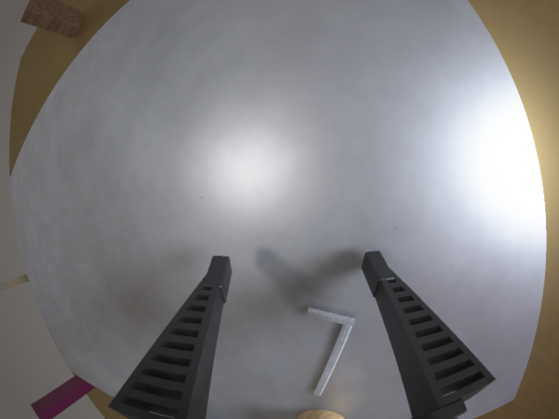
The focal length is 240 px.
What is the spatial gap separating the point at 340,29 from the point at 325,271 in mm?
159

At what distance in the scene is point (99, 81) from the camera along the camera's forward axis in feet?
0.605

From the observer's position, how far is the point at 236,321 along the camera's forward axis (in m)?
0.167

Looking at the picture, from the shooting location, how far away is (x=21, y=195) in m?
0.303

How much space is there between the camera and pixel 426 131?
0.382 feet

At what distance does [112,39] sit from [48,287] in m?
0.457

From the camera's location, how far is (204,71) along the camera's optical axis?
5.86 inches

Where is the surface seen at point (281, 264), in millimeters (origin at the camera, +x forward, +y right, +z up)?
(150, 1, -35)

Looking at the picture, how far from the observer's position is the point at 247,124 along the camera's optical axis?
5.72 inches

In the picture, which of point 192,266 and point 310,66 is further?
point 192,266

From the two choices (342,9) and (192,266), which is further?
(192,266)

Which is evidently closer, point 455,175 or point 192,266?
point 455,175

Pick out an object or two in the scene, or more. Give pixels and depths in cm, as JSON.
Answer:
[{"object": "hex key", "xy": [338, 345], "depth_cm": 14.1}]

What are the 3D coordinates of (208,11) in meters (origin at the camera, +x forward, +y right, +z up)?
(0.142, -0.059, 0.163)

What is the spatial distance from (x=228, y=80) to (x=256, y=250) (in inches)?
4.65

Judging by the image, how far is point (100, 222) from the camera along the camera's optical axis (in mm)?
201

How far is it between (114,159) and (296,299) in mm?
201

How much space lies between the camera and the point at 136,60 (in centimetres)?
16.6
